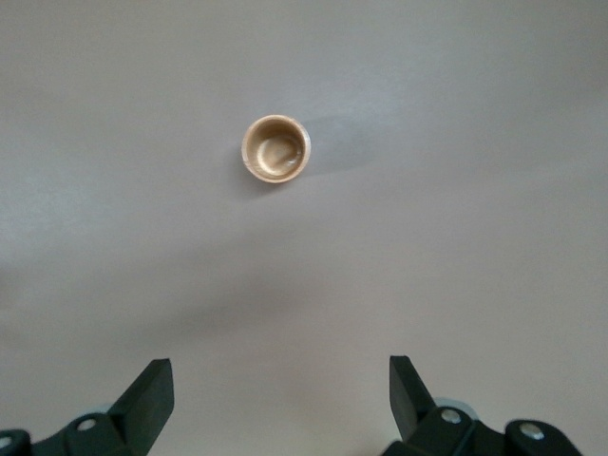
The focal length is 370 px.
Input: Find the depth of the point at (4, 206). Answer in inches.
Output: approx. 22.4 inches
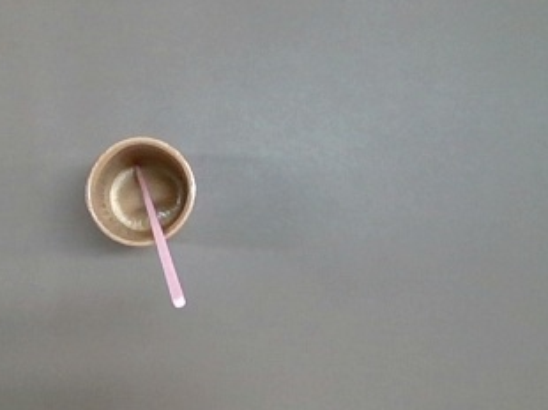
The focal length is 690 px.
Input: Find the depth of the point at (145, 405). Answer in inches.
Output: approx. 24.7 inches
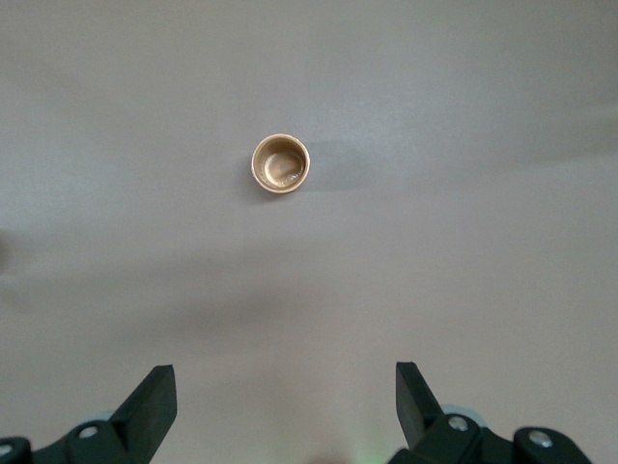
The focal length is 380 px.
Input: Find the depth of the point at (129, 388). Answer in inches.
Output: approx. 27.3 inches
